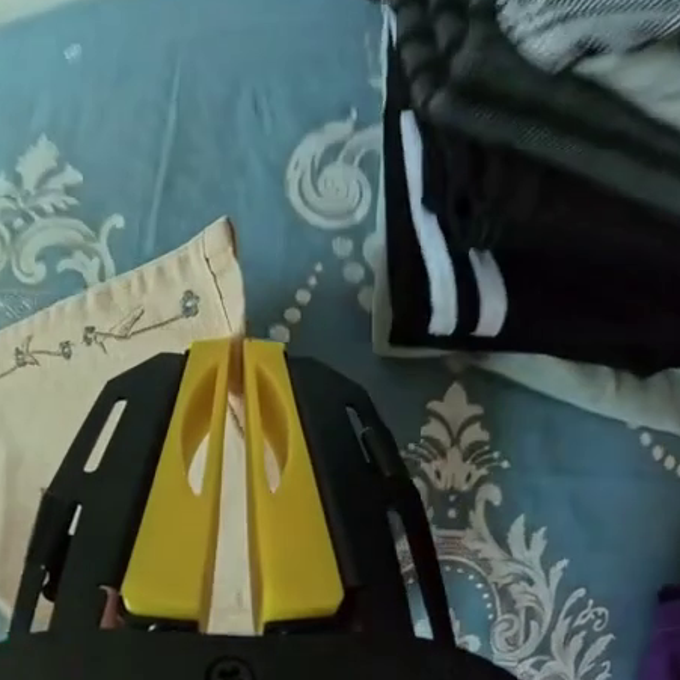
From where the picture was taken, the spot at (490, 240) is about 25 cm away.
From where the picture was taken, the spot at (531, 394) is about 36 cm away.
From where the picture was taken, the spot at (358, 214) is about 40 cm away.
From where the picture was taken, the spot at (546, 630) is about 31 cm away.
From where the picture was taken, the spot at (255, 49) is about 45 cm away.
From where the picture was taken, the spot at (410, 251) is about 31 cm away.
